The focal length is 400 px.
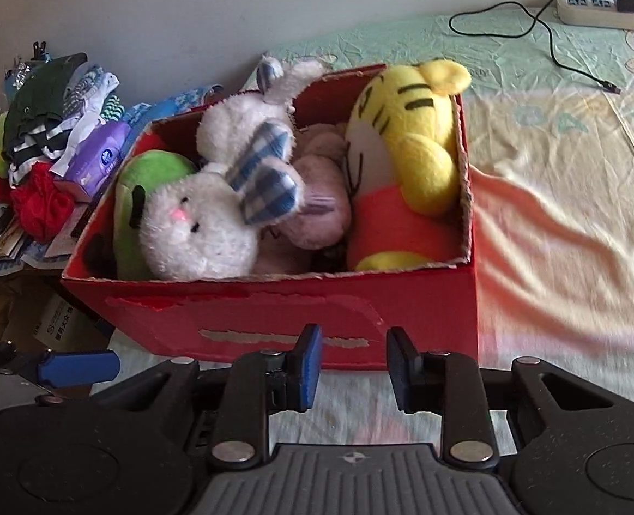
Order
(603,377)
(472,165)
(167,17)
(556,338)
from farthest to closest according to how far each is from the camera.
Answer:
1. (167,17)
2. (472,165)
3. (556,338)
4. (603,377)

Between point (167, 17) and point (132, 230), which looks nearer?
point (132, 230)

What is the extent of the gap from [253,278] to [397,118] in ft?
0.392

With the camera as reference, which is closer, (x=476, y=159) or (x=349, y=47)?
(x=476, y=159)

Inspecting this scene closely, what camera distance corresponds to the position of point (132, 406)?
0.252 feet

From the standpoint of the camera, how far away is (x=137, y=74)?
0.821 meters

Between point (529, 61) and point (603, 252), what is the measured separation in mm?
313

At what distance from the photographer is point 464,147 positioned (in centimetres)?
21.1

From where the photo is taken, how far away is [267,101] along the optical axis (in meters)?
0.293

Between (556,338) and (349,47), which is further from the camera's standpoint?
(349,47)

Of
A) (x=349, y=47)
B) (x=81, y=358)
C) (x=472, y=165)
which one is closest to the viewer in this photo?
(x=81, y=358)

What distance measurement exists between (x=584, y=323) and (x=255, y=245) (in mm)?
236

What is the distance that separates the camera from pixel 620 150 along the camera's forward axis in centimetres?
31.3

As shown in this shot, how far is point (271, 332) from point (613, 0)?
0.688 meters

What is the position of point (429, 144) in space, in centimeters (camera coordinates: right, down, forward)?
(5.8, -5.9, 20.2)

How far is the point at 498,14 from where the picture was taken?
53.5 centimetres

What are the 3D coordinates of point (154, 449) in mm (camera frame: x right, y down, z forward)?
(-27, 31, 57)

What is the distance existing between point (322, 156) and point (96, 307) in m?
0.214

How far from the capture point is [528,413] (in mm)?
69

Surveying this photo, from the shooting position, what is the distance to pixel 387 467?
0.055 m

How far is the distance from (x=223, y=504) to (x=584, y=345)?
0.276 metres

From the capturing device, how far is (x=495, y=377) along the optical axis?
0.286ft

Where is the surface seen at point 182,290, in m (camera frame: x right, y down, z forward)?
(-0.078, 0.019, 0.227)
